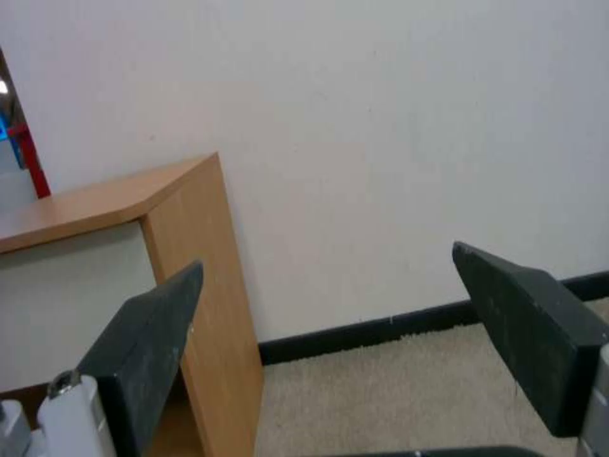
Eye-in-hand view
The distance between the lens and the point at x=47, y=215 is 45.3 cm.
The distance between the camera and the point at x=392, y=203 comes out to 72.5 cm.
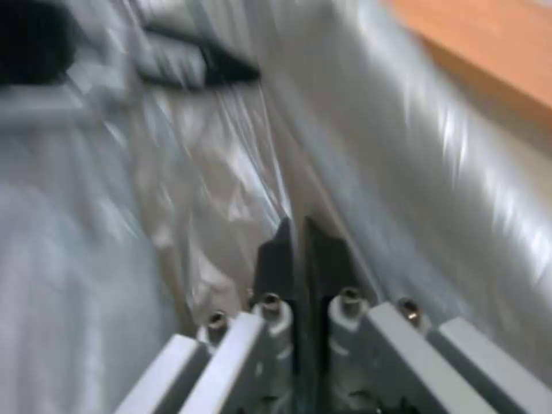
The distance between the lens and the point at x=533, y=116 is 22.8 cm.
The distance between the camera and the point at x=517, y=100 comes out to 23.2 cm.
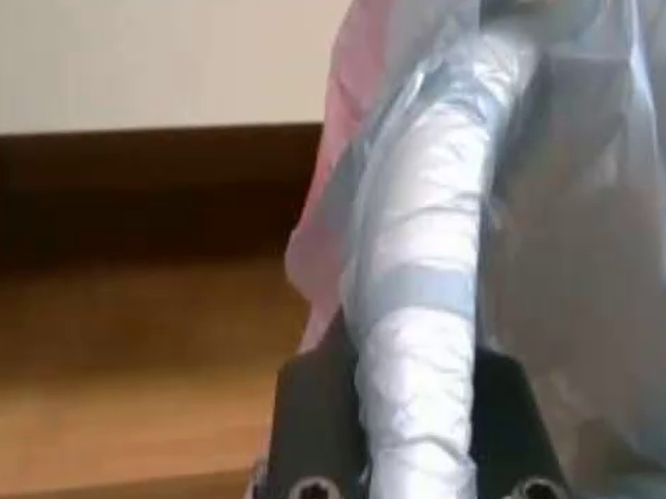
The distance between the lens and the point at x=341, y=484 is 10.4 cm.
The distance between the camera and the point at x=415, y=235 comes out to 11.6 cm.
